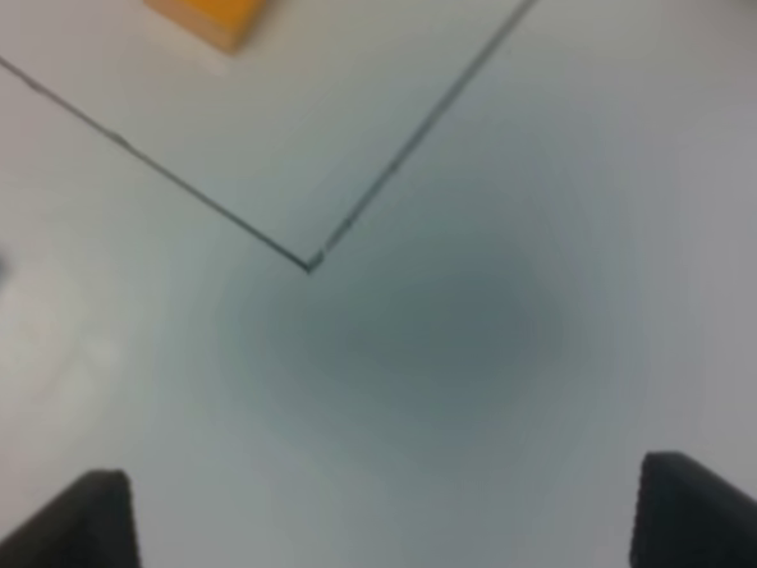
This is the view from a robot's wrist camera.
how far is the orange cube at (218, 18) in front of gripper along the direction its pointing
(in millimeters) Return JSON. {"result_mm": 232}
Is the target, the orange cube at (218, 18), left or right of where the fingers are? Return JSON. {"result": "left"}
